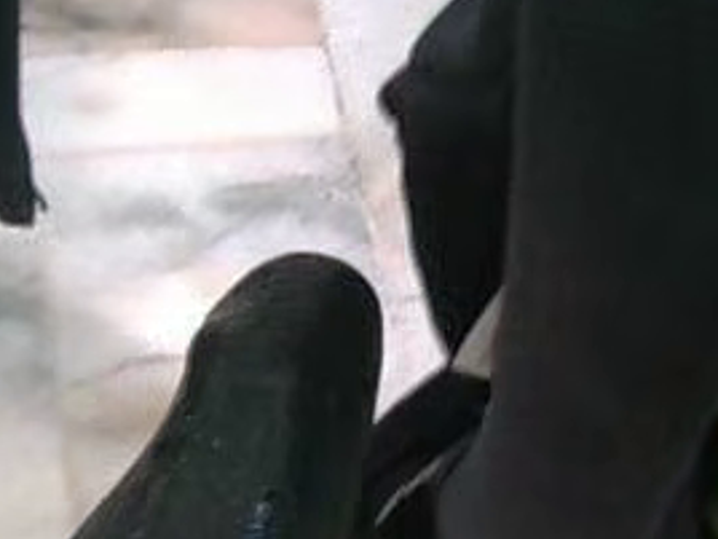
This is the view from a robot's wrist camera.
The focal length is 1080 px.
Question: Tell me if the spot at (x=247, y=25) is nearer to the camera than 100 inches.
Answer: yes

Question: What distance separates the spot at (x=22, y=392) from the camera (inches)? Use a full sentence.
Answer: The spot at (x=22, y=392) has a depth from the camera of 36.2 inches.

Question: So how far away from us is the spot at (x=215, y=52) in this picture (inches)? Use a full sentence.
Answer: The distance between the lens and the spot at (x=215, y=52) is 43.1 inches.

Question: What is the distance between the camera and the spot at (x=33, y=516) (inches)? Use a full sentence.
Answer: The spot at (x=33, y=516) has a depth from the camera of 34.0 inches.

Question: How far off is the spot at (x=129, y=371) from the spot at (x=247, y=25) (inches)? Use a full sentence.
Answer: Going straight from the spot at (x=247, y=25) to the spot at (x=129, y=371) covers 15.3 inches.

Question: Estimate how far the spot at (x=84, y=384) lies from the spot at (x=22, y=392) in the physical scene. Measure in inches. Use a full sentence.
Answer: As the crow flies, the spot at (x=22, y=392) to the spot at (x=84, y=384) is 2.0 inches.

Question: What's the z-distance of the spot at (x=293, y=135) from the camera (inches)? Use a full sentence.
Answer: The image puts the spot at (x=293, y=135) at a depth of 40.9 inches.

